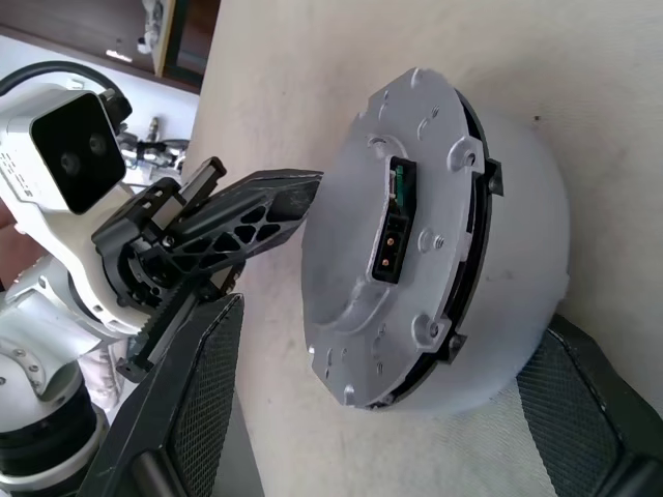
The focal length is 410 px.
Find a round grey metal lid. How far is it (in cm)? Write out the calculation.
Location: (369, 328)
Edge pixels: (343, 403), (431, 71)
Size in the image = √((431 - 343)² + (403 - 71)²) = 343 px
Actual size ≈ 7.6 cm
Depth = focal length · actual size / size in the image = 410 · 7.6 / 343 = 9.1 cm
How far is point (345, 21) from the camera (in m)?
0.219
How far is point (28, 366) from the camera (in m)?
0.212
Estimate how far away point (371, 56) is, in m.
0.193
